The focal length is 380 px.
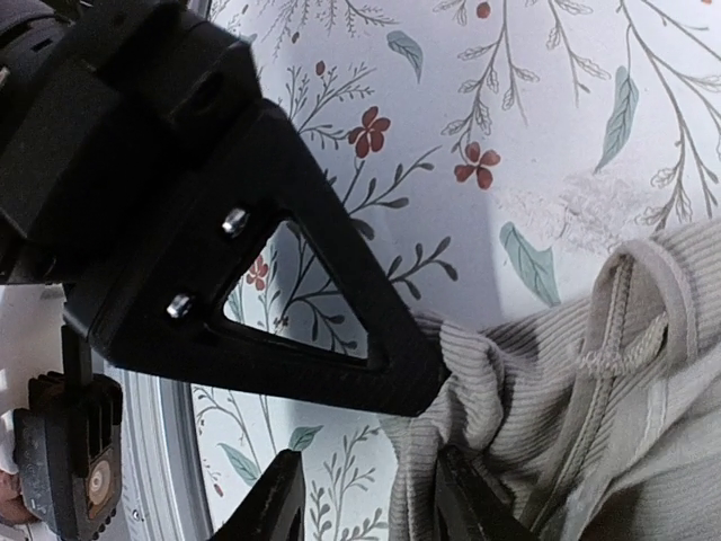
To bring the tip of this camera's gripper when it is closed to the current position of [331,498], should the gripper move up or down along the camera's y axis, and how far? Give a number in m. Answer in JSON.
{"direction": "down", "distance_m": 0.036}

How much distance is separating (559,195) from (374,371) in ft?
0.22

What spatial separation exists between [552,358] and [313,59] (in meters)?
0.16

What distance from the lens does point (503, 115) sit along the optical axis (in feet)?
0.35

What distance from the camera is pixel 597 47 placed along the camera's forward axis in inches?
3.50

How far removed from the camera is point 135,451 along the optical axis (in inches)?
9.44

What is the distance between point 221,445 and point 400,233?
0.461ft

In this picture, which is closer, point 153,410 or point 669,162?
point 669,162

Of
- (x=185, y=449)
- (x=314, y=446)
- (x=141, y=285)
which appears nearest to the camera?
(x=141, y=285)

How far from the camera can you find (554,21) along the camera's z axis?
0.319 ft

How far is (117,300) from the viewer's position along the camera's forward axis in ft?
0.21

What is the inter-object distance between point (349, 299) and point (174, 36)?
2.48 inches

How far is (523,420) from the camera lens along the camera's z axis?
0.08 m

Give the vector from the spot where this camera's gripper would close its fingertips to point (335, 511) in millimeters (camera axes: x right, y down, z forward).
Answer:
(-12, 41, 34)

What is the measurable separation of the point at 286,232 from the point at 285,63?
0.304ft

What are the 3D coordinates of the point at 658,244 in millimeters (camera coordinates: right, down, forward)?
(67, -5, 69)

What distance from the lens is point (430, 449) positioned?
88mm

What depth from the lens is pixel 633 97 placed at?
8.3cm

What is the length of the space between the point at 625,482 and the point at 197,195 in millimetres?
109

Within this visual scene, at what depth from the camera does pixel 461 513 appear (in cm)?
6.6

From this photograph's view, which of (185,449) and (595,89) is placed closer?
(595,89)

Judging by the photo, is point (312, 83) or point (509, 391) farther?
point (312, 83)

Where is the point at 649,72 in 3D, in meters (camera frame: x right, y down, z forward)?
(0.083, -0.056, 0.079)

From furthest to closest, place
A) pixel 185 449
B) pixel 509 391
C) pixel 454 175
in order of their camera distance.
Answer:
pixel 185 449, pixel 454 175, pixel 509 391

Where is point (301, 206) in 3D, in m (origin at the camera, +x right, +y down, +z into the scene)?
(-0.012, -0.012, 0.075)

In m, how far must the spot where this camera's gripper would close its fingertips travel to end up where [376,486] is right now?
0.03

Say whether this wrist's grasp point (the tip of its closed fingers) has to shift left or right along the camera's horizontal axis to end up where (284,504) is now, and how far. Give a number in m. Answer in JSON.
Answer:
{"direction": "left", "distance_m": 0.019}
